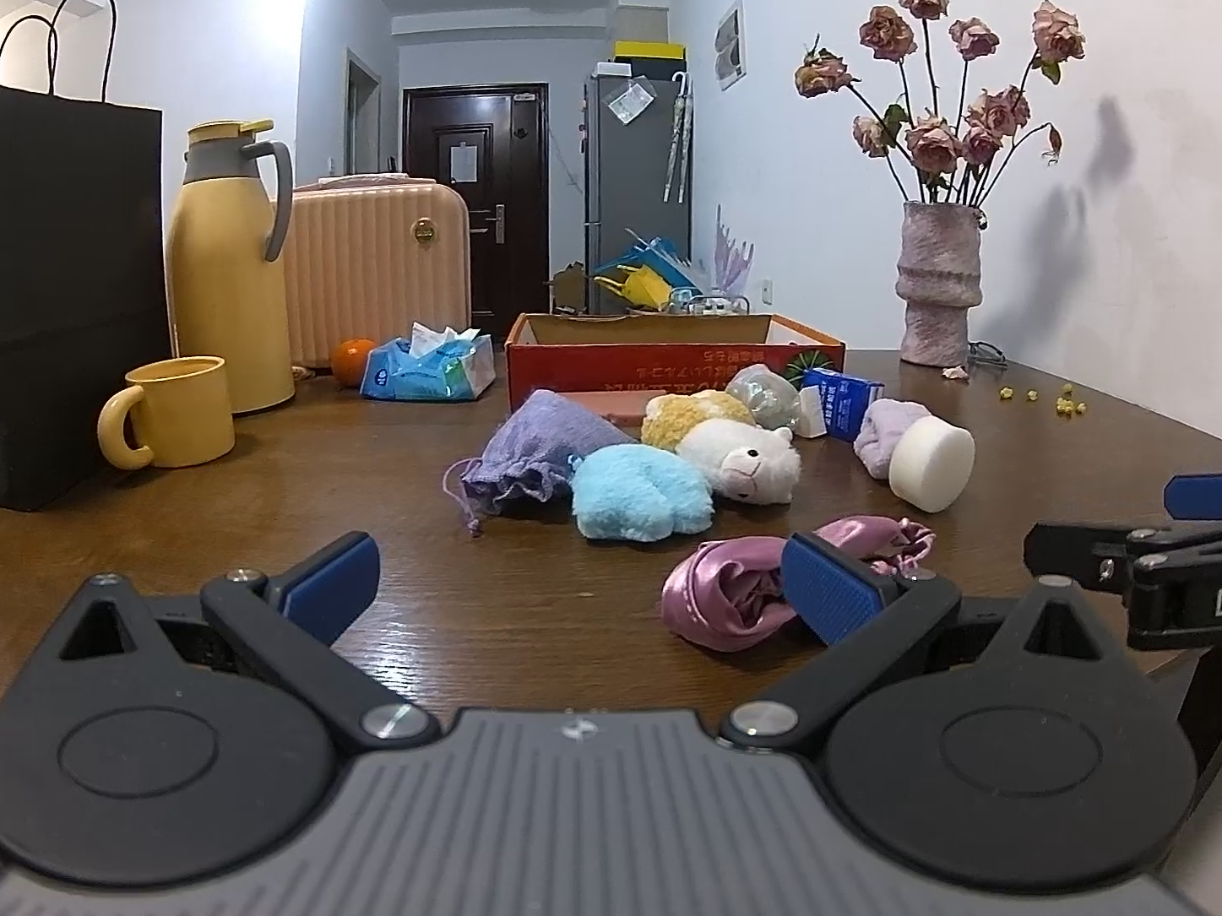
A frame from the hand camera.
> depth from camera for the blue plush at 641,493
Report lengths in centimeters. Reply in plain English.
Seen from the camera, the blue plush at 641,493 lies at a depth of 35.3 centimeters.
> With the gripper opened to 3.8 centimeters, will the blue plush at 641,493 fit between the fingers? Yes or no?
no
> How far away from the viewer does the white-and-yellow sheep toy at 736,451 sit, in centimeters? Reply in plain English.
The z-distance from the camera to the white-and-yellow sheep toy at 736,451 is 38.4 centimeters.
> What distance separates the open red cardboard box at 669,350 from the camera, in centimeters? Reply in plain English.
The depth of the open red cardboard box at 669,350 is 57.6 centimeters.
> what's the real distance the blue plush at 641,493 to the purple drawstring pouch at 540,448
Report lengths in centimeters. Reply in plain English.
The estimated distance from the purple drawstring pouch at 540,448 to the blue plush at 641,493 is 8.3 centimeters.
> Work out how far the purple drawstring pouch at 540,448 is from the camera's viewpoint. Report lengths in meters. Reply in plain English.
Relative to the camera, the purple drawstring pouch at 540,448 sits at a depth of 0.405 meters.
